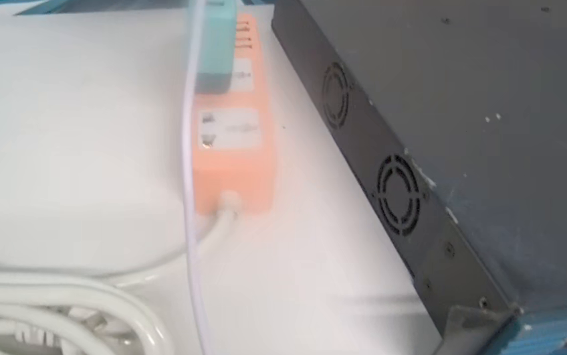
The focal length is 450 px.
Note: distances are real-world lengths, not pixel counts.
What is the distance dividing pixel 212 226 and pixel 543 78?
0.193 meters

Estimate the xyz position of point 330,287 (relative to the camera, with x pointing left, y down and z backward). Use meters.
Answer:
(-0.020, 0.049, -0.219)

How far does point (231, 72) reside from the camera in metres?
0.260

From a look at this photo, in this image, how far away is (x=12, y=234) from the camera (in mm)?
213

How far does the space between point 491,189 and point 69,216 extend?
20.2cm

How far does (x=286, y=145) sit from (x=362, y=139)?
1.91 inches

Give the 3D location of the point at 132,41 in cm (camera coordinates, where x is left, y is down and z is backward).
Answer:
(12.7, -10.6, -36.2)

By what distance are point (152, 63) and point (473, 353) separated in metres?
0.274

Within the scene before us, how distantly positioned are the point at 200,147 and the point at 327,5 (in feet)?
0.481

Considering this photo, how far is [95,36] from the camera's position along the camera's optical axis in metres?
0.362

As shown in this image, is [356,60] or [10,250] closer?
[10,250]

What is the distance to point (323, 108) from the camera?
0.999ft

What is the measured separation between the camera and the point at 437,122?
242mm

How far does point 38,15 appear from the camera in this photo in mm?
392

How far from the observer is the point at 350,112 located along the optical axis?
0.271m

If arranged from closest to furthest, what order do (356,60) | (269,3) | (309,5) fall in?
(356,60)
(309,5)
(269,3)

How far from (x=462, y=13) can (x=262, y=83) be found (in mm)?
141

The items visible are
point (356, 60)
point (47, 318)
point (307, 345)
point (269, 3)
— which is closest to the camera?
point (47, 318)

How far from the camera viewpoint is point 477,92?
0.263m

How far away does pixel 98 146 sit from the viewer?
10.62 inches

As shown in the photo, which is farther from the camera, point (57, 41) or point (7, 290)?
point (57, 41)

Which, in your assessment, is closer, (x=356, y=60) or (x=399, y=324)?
(x=399, y=324)

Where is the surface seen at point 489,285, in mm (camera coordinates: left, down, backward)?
(-71, 37, -179)
